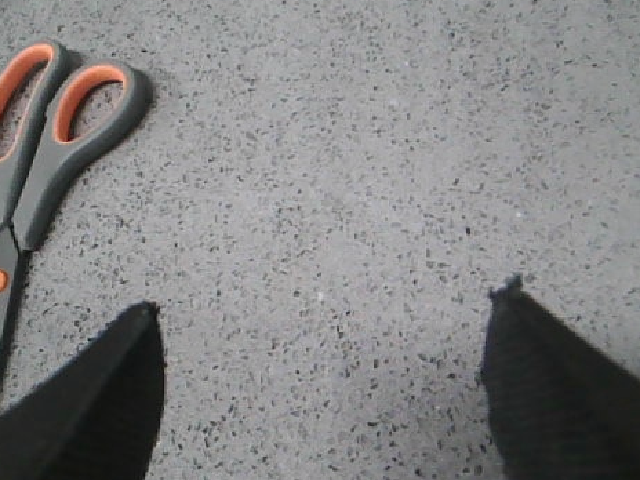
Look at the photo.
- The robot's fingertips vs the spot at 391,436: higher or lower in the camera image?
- The robot's fingertips are higher in the camera image.
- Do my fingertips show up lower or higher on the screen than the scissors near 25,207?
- In the photo, the fingertips appear lower than the scissors near 25,207.
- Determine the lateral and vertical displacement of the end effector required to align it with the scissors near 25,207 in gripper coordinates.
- Move 12.4 centimeters to the left and 4.6 centimeters down.
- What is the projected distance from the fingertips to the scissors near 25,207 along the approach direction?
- That'd be 16.2 centimeters.
